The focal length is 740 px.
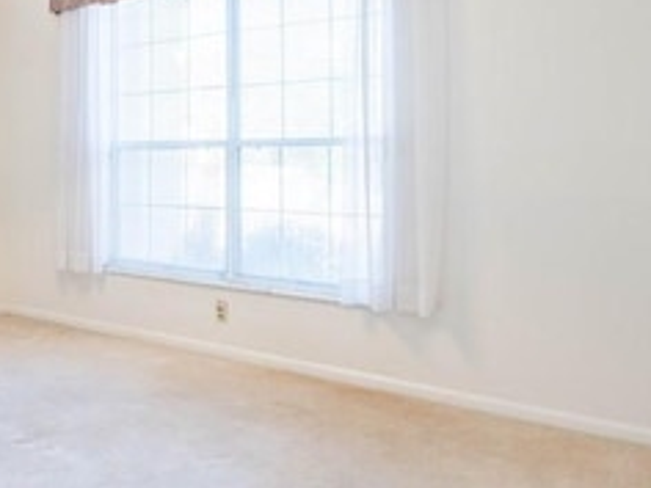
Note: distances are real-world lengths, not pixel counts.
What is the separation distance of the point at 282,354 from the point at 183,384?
602 mm

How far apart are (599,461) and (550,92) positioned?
4.74 feet

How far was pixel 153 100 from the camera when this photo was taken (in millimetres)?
4354

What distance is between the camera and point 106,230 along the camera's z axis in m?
4.49

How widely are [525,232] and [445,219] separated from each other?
33cm

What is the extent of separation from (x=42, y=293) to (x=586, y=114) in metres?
3.44

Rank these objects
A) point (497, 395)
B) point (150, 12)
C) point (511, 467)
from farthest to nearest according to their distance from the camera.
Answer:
point (150, 12) → point (497, 395) → point (511, 467)

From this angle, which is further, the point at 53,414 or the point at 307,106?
the point at 307,106

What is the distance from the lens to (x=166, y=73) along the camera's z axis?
169 inches

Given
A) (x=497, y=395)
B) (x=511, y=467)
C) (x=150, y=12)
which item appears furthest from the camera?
(x=150, y=12)

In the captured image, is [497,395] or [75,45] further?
[75,45]

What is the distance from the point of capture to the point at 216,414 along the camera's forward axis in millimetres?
3346

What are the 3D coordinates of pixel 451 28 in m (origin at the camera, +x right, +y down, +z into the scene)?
(0.54, -0.99, 3.51)

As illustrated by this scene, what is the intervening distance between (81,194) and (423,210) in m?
2.15

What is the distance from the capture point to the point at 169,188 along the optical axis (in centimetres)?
437

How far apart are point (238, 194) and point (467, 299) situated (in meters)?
1.31

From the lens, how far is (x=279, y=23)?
154 inches

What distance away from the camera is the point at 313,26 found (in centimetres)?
382

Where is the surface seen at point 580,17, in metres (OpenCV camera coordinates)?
(1.00, -0.94, 3.30)

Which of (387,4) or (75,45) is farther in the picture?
(75,45)

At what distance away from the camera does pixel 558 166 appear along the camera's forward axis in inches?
134

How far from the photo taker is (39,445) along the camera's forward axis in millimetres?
2850

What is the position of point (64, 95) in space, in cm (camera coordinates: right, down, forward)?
(-166, -95, 444)
